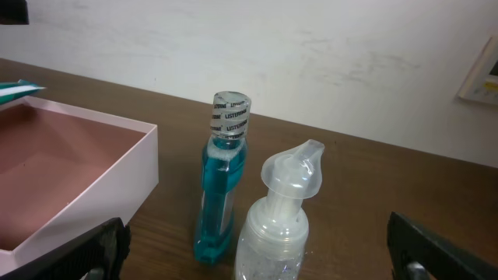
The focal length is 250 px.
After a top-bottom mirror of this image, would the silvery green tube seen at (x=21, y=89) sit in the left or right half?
left
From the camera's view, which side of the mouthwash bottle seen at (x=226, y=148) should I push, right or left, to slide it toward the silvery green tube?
right
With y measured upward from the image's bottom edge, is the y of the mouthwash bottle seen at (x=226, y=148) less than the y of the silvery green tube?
yes
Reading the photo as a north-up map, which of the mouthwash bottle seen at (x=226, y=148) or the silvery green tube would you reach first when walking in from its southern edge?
the mouthwash bottle
